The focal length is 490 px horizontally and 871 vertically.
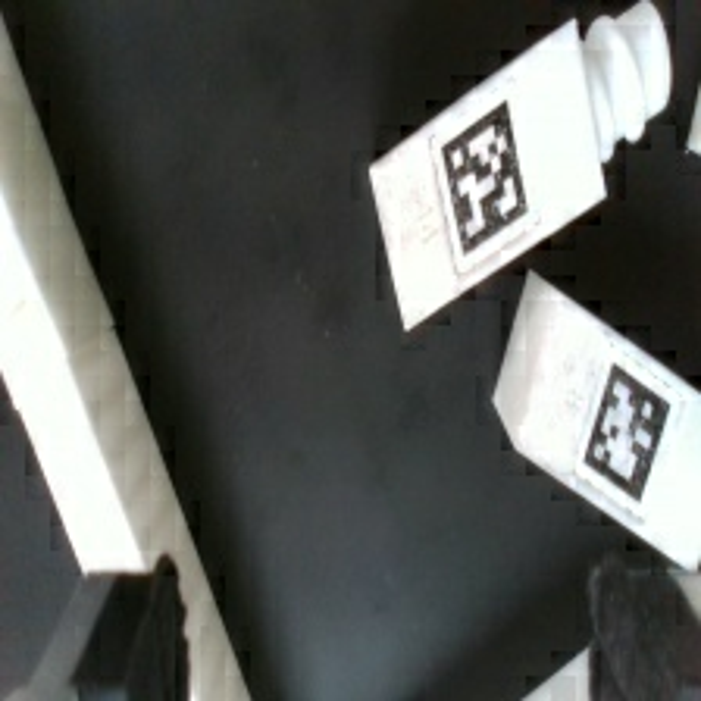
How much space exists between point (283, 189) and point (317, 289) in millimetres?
24

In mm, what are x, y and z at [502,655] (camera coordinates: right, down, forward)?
(58, 69, 195)

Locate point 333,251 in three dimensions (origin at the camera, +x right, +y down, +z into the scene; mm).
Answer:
(-8, -19, 179)

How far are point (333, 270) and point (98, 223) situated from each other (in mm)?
86

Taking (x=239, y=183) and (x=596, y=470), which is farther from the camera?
(x=239, y=183)

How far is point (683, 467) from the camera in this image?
15.3 cm

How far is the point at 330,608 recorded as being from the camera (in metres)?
0.20

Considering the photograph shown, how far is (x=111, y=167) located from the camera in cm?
17.8

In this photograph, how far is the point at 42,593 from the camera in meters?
0.20

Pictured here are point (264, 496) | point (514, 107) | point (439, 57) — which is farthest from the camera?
point (264, 496)

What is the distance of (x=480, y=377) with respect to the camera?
0.599ft

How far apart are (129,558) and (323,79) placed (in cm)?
11.3

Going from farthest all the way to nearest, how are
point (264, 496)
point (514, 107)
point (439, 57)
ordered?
point (264, 496), point (439, 57), point (514, 107)

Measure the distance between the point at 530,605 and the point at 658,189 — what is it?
3.82 inches

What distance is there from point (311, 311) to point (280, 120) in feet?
0.13

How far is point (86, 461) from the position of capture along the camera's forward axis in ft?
0.53

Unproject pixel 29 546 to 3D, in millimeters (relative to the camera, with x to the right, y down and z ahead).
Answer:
(-129, 45, 197)

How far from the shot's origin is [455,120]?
14.4 centimetres

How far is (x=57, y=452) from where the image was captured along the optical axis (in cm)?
16.3

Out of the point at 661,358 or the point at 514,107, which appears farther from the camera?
the point at 661,358

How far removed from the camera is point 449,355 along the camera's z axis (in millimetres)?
182

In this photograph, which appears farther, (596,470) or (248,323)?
(248,323)

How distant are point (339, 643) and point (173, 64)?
13.7 cm
